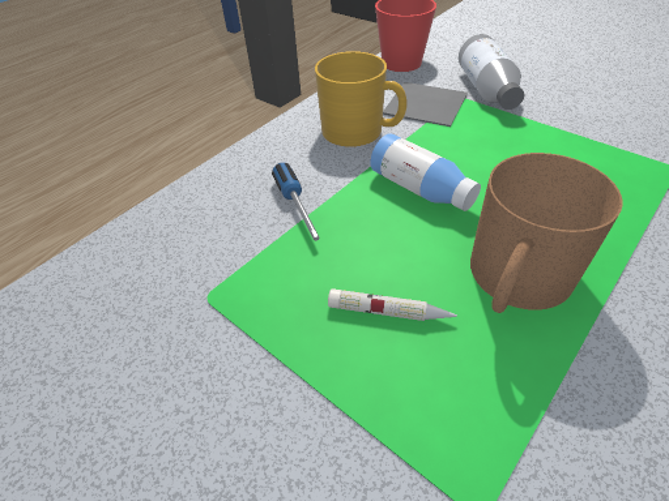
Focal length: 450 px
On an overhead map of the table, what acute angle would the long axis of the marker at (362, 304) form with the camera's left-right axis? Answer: 12 deg
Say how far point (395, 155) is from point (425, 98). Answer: 8 inches
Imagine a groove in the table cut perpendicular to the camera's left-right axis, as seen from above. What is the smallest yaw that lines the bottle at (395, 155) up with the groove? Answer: 43 deg
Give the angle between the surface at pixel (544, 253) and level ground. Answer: 89 deg
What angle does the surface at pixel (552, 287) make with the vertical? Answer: 2 deg
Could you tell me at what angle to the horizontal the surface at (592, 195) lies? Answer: 89 deg
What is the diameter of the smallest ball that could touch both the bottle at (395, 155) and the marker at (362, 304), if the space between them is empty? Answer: 5 inches
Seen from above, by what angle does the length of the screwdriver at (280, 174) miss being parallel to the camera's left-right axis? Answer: 69 deg
